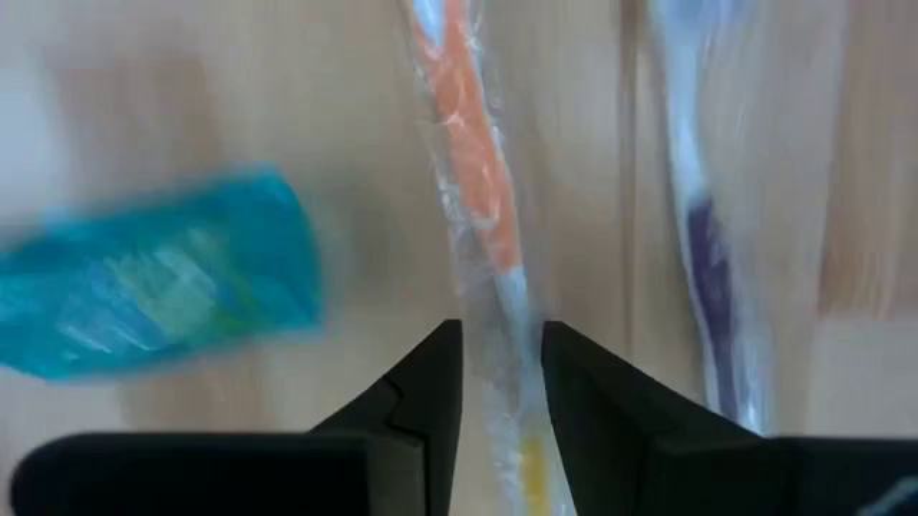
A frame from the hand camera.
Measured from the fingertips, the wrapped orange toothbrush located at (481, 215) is 29 millimetres away.
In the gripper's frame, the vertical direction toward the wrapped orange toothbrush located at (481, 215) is up.
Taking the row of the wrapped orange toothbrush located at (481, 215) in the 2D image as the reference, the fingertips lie below it.
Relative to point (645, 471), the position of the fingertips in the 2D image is higher.
